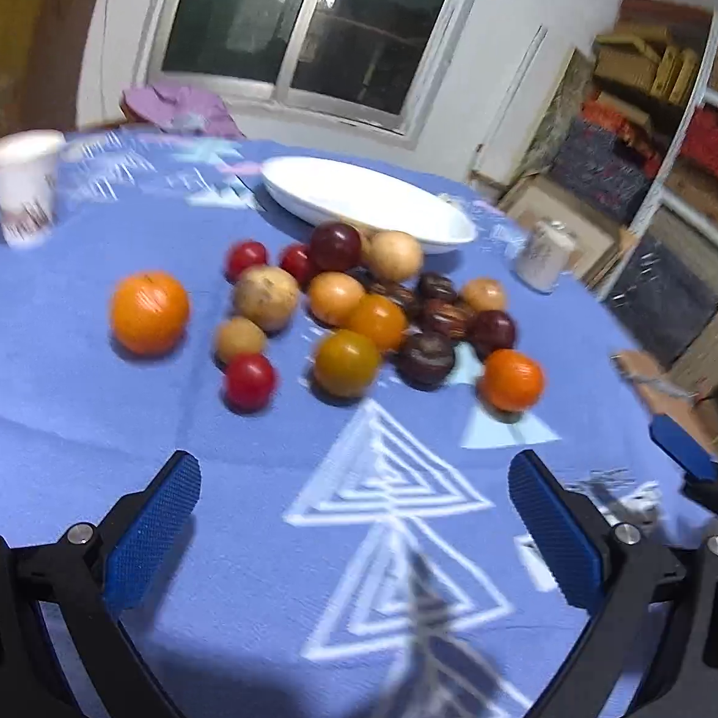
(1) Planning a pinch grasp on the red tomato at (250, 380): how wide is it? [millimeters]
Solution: About 27 mm.
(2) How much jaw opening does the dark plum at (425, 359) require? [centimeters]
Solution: About 3.6 cm.
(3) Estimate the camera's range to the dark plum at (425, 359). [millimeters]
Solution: About 235 mm.
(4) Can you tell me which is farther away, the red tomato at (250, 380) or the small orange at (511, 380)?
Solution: The small orange.
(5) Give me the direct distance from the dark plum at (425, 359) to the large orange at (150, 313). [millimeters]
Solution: About 164 mm.
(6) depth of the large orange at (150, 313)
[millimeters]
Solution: About 174 mm.
